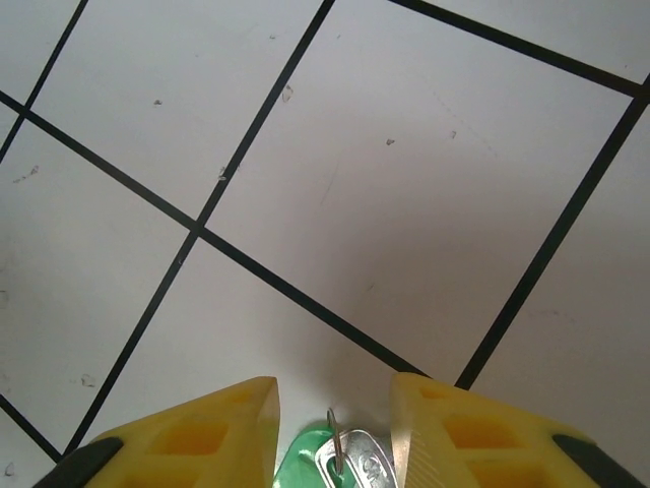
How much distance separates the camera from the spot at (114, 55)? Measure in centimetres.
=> 15.9 centimetres.
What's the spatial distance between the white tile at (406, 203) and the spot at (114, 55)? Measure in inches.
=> 5.2 inches.
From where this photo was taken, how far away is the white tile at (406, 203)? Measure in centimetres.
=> 12.3 centimetres.
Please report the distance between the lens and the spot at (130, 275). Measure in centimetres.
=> 14.7 centimetres.
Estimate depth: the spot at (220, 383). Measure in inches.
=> 5.3 inches.
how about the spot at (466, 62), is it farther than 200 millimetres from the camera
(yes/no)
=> No.
